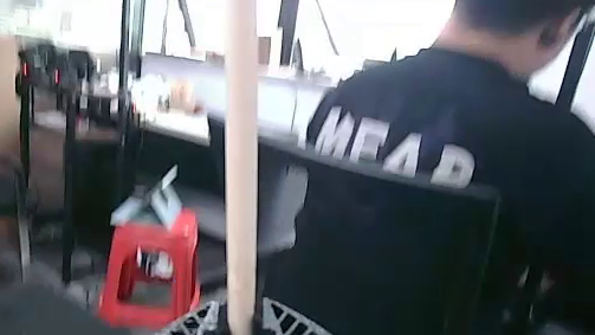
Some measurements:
Width-wise, the red stool comes in at 0.21 meters.
